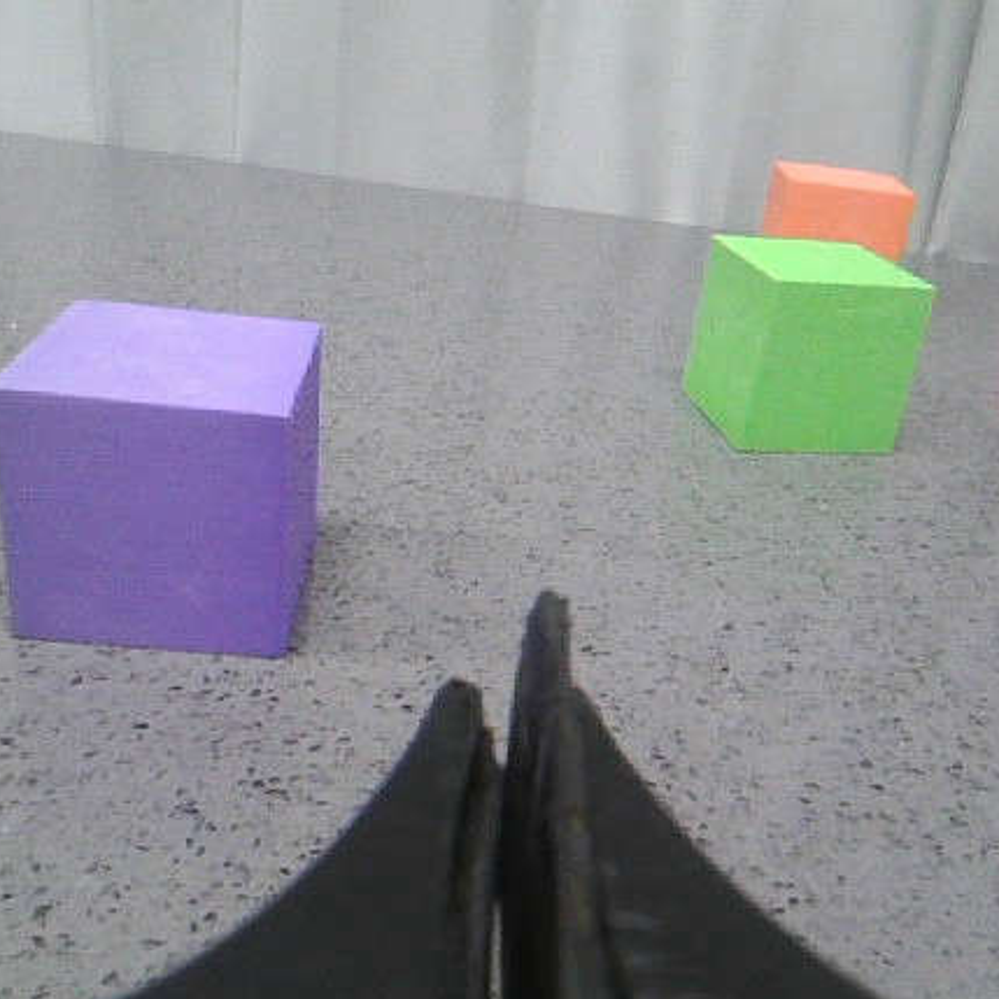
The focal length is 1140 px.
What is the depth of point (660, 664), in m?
0.274
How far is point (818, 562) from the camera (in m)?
0.333
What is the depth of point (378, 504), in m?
0.333
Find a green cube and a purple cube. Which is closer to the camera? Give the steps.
Green cube: at (809, 338), depth ≈ 38.6 cm
Purple cube: at (157, 429), depth ≈ 23.2 cm
Comparison: 23.2 < 38.6
Closer: purple cube
